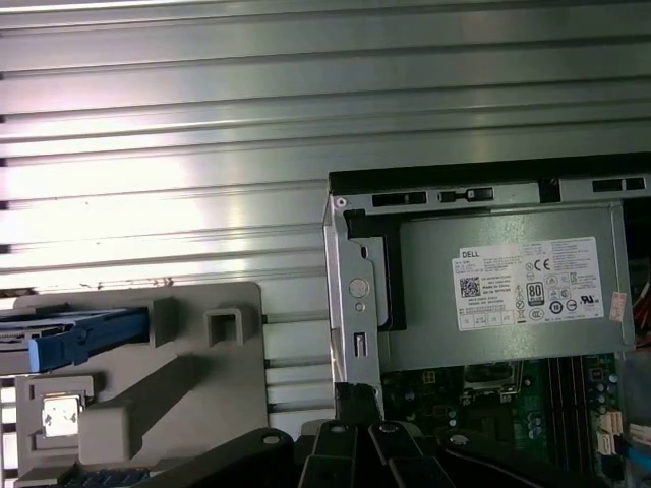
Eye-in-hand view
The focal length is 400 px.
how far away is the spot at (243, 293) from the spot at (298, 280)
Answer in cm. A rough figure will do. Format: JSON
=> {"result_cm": 5}
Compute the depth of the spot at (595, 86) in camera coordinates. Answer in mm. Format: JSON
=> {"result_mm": 379}
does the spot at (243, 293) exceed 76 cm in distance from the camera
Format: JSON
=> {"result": false}
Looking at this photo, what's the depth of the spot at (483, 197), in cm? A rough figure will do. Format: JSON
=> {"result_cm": 20}
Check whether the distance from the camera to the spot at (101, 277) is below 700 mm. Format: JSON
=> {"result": true}
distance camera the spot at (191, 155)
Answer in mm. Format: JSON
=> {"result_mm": 368}
